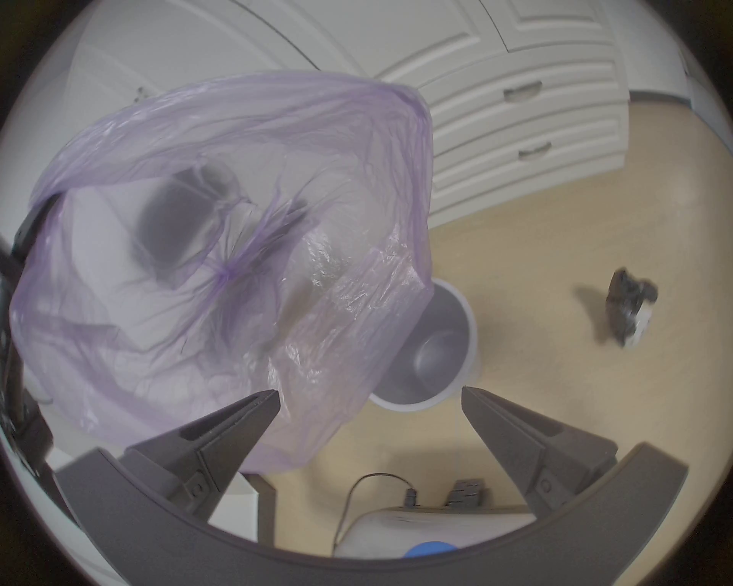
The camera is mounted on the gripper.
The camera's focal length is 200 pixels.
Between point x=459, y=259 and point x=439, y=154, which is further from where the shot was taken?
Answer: point x=459, y=259
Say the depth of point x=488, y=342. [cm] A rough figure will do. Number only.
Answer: 42
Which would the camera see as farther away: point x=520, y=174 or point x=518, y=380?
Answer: point x=520, y=174
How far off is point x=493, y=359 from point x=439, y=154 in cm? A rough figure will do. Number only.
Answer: 55
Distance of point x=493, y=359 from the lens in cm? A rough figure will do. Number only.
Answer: 40
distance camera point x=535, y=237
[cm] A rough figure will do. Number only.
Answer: 44
